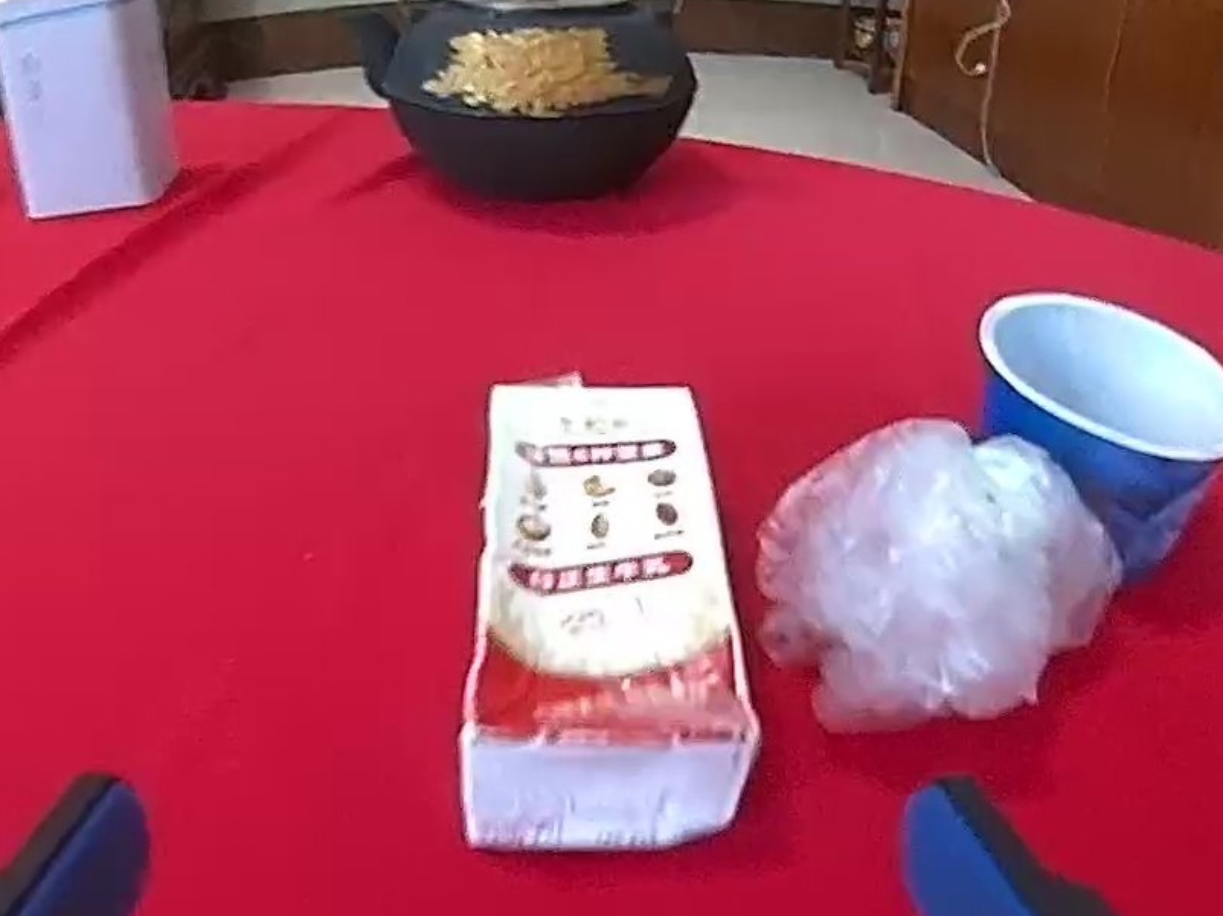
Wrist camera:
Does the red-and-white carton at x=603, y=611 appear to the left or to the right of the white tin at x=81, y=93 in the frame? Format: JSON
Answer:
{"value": "right"}
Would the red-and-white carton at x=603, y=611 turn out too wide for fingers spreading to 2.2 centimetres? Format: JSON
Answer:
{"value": true}
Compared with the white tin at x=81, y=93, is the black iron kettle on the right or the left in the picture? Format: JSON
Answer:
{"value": "right"}
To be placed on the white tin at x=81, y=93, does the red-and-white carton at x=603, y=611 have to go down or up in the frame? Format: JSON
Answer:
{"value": "up"}
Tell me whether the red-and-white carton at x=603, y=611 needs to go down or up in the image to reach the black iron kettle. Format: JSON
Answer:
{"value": "up"}
